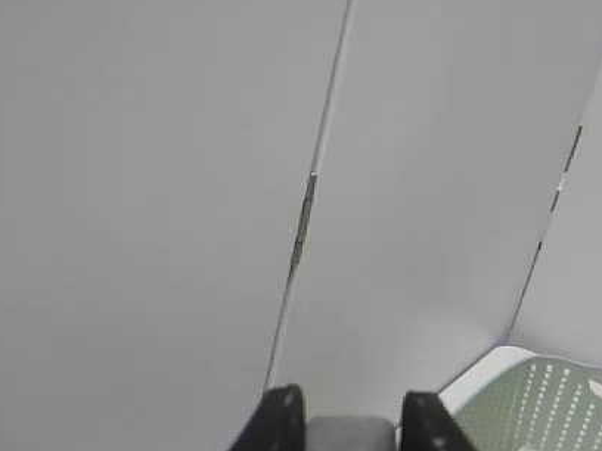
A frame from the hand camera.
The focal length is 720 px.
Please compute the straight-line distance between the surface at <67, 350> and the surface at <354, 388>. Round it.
~0.24m.

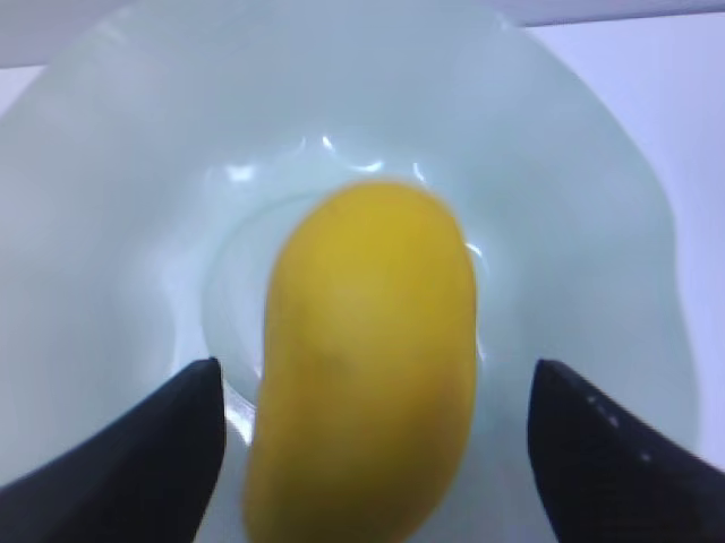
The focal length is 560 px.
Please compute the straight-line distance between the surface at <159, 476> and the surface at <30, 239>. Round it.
~0.13m.

